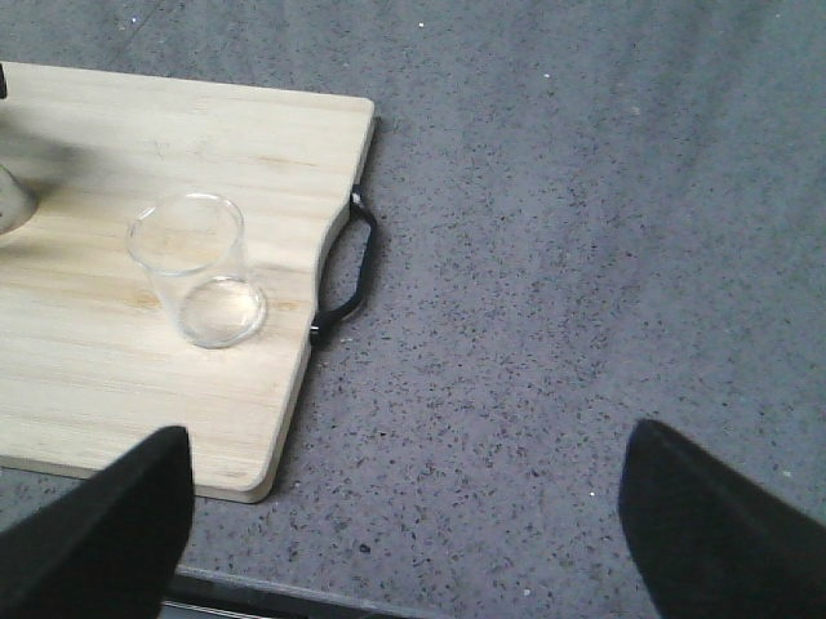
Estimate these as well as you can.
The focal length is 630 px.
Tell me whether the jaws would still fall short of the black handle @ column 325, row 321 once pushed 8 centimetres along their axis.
yes
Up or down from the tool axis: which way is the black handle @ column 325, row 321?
down
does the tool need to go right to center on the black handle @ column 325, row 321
no
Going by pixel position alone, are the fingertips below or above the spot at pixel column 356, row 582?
above
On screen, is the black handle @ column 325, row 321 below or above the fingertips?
above
